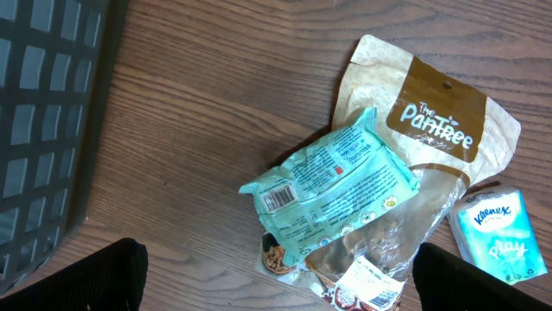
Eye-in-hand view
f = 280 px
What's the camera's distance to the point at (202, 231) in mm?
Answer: ~282 mm
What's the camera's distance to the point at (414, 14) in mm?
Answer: ~232 mm
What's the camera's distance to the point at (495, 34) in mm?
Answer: ~228 mm
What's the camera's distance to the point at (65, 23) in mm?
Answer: ~185 mm
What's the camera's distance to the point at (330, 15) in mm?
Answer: ~240 mm
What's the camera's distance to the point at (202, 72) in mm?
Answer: ~259 mm
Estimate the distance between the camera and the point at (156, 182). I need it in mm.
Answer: ~280 mm
